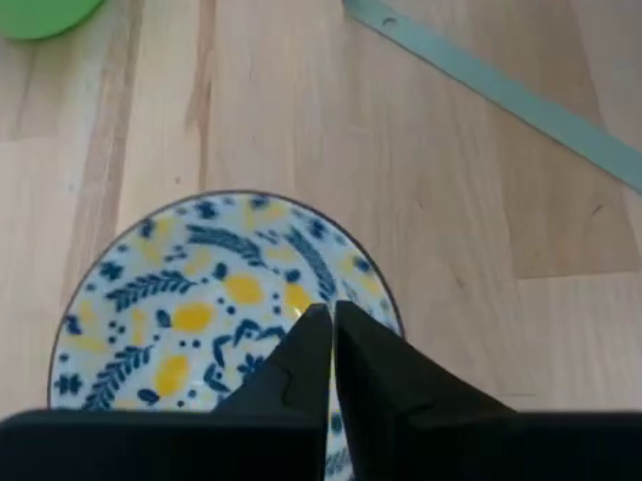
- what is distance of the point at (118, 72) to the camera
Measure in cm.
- The point at (118, 72) appears at a camera distance of 26.5 cm.
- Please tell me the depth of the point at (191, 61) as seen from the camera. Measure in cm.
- The distance between the lens and the point at (191, 61) is 26.1 cm.
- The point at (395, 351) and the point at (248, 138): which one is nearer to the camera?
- In this photo, of the point at (395, 351) and the point at (248, 138), the one closer to the camera is the point at (395, 351).
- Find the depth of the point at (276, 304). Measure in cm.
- Looking through the camera, the point at (276, 304) is about 17.7 cm away.
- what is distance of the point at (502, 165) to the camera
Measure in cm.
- Along the camera's viewing axis, the point at (502, 165) is 21.5 cm out.
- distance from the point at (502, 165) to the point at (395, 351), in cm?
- In the real scene, the point at (502, 165) and the point at (395, 351) are separated by 16.4 cm, point to point.
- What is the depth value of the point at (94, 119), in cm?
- The distance from the camera to the point at (94, 119) is 25.5 cm.
